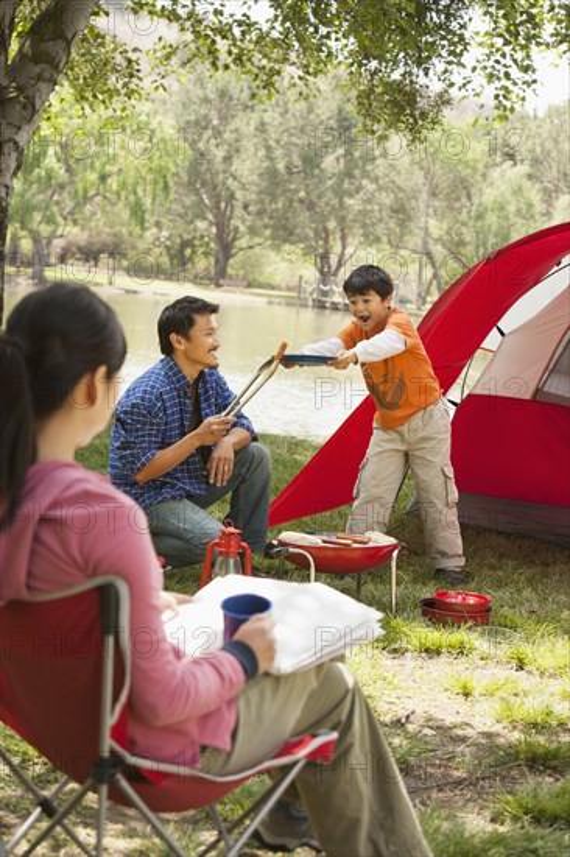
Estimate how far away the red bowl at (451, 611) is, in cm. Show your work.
Edges: (420, 607), (490, 617)
Real span ≈ 27.9 cm
Apparent span = √((490 - 420)² + (617 - 607)²) = 71 px
Focal length ≈ 1090 px
Depth = focal length × real span / apparent span = 1090 × 27.9 / 71 = 428.3 cm
